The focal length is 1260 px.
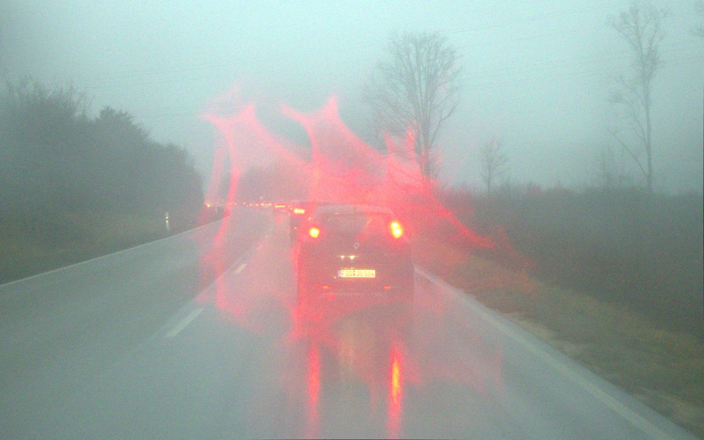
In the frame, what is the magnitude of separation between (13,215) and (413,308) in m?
25.2

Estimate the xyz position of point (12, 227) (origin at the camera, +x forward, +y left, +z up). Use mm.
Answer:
(36626, 9831, -345)

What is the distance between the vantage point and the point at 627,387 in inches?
427

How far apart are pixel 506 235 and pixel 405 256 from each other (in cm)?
2770

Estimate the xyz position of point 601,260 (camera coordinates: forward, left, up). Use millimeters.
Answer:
(31495, -6320, -1114)

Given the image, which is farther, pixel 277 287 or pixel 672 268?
pixel 672 268

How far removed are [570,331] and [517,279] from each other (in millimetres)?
8005

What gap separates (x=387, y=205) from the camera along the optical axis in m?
16.9

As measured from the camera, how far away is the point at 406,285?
16815 millimetres

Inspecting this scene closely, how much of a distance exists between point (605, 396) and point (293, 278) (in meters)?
7.24

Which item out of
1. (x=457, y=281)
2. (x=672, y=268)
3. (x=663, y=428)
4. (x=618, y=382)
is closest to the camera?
(x=663, y=428)

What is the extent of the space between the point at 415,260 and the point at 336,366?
1.76 meters

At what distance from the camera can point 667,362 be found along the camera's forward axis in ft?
39.1

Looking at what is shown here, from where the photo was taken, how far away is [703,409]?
949cm

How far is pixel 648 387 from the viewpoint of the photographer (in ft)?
34.4

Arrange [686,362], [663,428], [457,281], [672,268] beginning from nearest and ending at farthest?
[663,428] → [686,362] → [457,281] → [672,268]

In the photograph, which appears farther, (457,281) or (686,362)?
(457,281)

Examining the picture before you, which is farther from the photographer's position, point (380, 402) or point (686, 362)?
point (380, 402)

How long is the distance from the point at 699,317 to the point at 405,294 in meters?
7.65

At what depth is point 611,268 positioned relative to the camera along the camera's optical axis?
94.7 feet

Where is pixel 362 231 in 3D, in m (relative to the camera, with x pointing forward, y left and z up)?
(16.89, -0.17, -0.21)

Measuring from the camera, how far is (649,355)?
470 inches

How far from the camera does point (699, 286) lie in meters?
22.2
